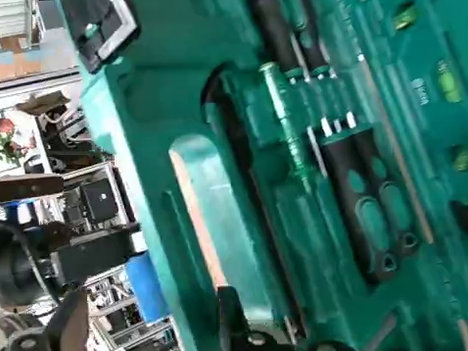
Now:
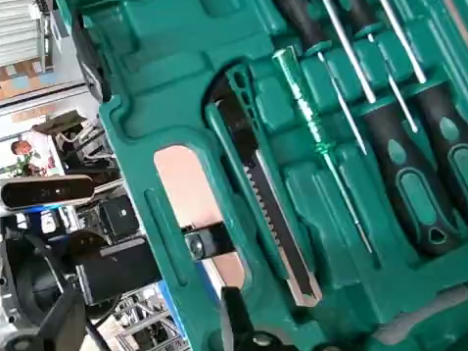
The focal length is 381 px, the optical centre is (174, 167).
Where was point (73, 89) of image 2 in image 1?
[59, 79]
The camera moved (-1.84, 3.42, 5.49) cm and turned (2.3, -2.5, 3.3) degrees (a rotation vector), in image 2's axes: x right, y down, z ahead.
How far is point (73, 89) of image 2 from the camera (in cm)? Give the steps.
Match in image 1: (59, 79)
Lens distortion: small
With the camera's turn undone = (59, 79) rotated by (-2.3, 2.5, -3.3) degrees = (73, 102)
Parallax in y = 102 - 89 = 13 px
Pixels from centre = 102 - 167 = -65 px
Depth = (focal length * move down - pixels from centre * move ahead) / parallax = (381 * 3.42 - (-65) * 5.49) / 13 = (1303.02 - (-356.85)) / 13 = 1659.87 / 13 = 127.7 cm
